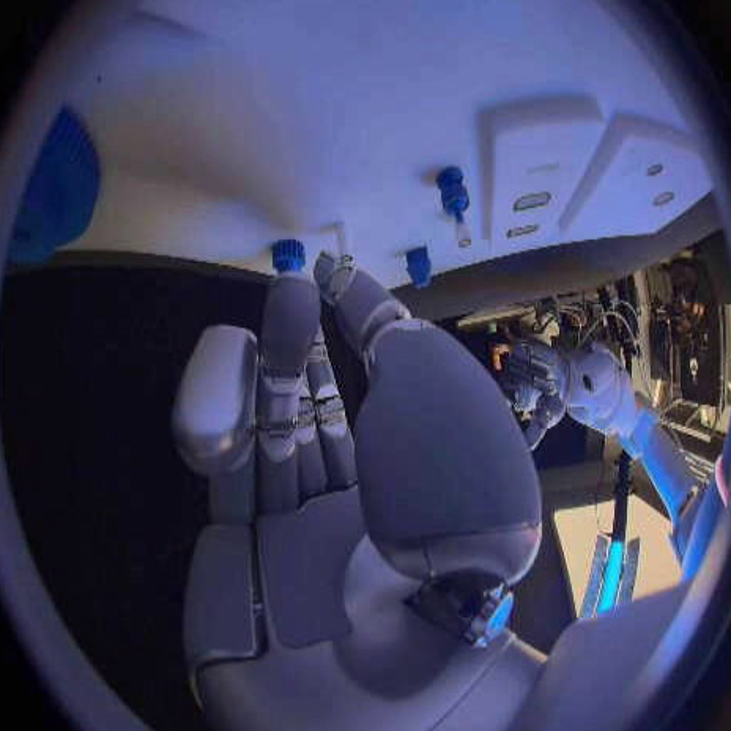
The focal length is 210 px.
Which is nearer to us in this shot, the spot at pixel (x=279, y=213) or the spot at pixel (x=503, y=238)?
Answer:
Should be the spot at pixel (x=279, y=213).
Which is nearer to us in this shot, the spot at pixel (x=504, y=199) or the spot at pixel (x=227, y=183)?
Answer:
Should be the spot at pixel (x=227, y=183).
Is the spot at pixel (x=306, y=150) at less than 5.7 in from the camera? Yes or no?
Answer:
Yes.
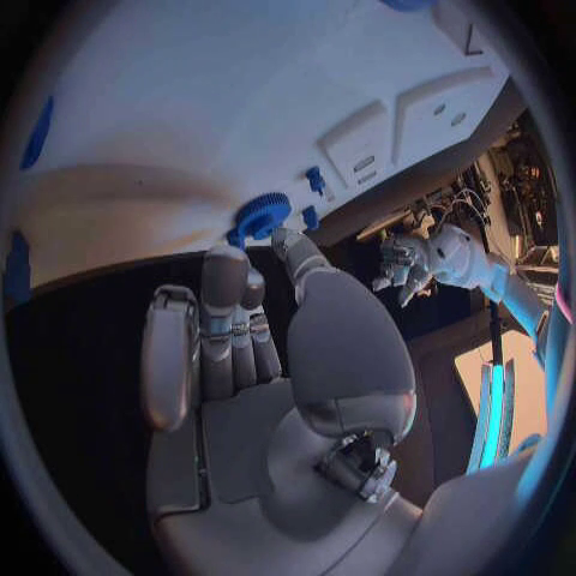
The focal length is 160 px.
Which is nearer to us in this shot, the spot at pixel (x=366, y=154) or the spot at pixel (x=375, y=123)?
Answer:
Should be the spot at pixel (x=375, y=123).
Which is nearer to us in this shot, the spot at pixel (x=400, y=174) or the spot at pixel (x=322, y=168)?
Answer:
Should be the spot at pixel (x=322, y=168).
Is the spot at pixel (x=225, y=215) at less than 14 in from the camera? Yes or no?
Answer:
Yes.
